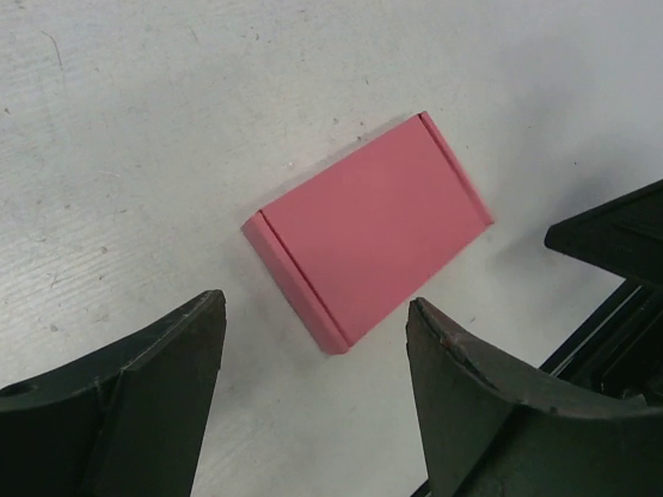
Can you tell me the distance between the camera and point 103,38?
22.9 centimetres

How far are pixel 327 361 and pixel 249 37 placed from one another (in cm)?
18.5

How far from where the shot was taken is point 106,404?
0.242 feet

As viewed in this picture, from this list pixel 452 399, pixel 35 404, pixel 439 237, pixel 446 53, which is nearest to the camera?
pixel 35 404

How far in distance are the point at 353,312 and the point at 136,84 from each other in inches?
6.16

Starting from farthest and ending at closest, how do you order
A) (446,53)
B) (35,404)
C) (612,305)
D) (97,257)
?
(612,305), (446,53), (97,257), (35,404)

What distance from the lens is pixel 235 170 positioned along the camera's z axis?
9.71 inches

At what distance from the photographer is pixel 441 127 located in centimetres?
31.4

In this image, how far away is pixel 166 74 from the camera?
24.0cm

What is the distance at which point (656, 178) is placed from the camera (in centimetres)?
41.4

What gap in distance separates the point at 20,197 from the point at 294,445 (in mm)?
171

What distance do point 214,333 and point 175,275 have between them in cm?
9.5

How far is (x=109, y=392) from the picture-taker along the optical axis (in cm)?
7.5

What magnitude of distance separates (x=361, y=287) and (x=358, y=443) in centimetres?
8.6

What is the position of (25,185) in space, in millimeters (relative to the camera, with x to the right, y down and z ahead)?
(-134, -27, 203)

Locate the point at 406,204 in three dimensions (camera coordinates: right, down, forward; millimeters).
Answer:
(41, -24, 260)

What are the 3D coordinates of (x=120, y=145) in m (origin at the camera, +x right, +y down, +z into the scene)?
(-0.101, -0.049, 0.224)

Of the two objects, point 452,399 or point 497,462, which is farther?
point 452,399

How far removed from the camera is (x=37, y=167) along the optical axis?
0.206 m

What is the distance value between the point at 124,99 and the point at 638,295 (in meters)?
0.392

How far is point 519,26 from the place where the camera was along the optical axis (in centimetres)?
36.8

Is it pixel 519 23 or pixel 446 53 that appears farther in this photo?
pixel 519 23

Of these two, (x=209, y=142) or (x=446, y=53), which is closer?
(x=209, y=142)
